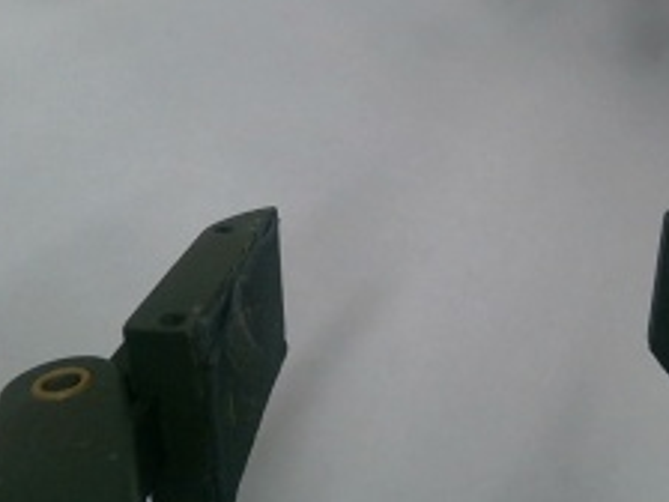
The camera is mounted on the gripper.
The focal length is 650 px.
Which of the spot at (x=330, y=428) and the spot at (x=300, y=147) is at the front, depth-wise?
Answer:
the spot at (x=330, y=428)
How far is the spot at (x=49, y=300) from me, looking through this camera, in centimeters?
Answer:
14.8 cm
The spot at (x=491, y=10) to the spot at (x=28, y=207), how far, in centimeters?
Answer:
17.0 cm
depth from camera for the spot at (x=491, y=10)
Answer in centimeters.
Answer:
23.6 cm
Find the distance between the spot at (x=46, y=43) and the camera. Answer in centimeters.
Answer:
17.8 cm
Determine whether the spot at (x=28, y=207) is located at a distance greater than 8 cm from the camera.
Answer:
yes
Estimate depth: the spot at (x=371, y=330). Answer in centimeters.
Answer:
16.5 cm
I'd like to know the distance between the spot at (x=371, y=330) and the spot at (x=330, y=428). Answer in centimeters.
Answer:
2.7 cm
